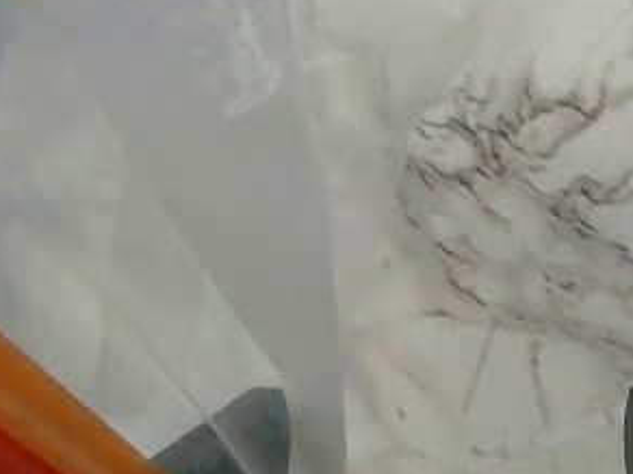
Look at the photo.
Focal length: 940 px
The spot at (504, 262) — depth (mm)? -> 282 mm
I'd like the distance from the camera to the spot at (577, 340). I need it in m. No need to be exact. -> 0.26 m
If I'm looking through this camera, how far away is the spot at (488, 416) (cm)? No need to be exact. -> 28 cm
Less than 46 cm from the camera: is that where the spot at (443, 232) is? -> yes
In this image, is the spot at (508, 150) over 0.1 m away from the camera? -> yes
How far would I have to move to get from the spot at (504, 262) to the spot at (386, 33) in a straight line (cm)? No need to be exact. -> 10 cm
